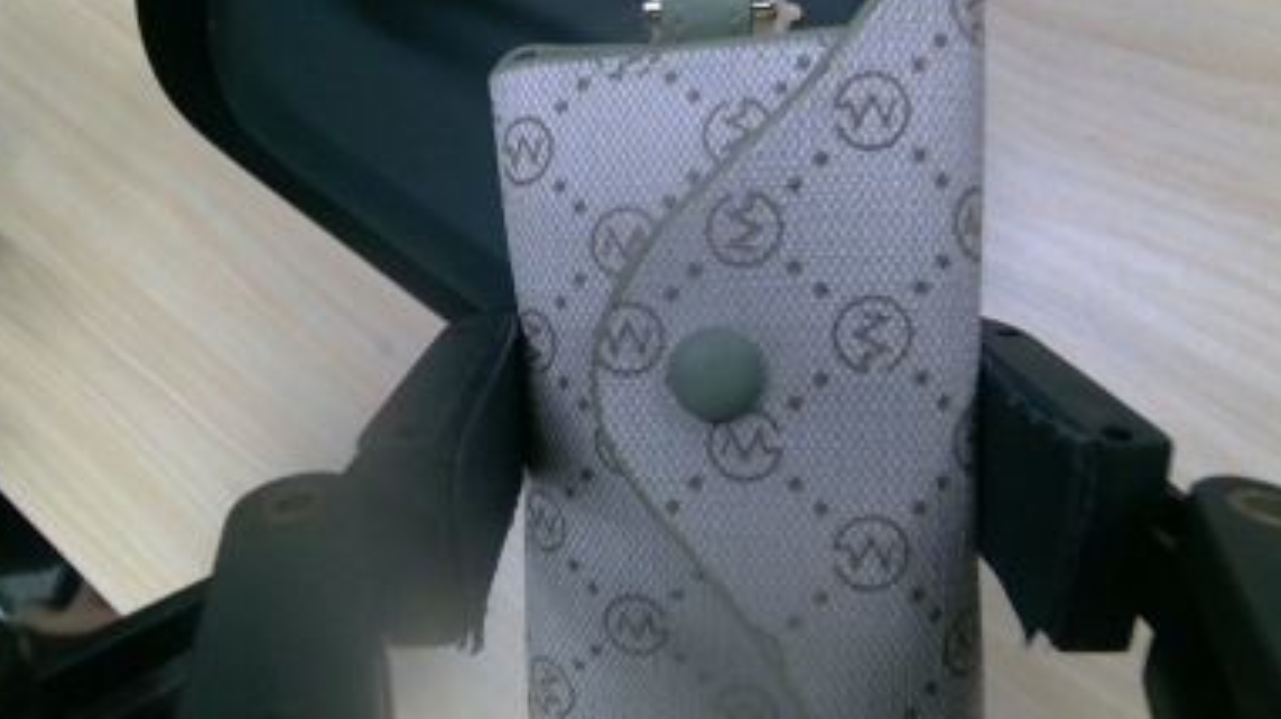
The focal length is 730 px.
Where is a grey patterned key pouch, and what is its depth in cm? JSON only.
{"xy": [758, 351], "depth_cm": 7.9}
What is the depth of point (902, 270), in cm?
7.7
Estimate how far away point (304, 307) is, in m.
0.265
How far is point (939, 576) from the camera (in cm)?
8.1
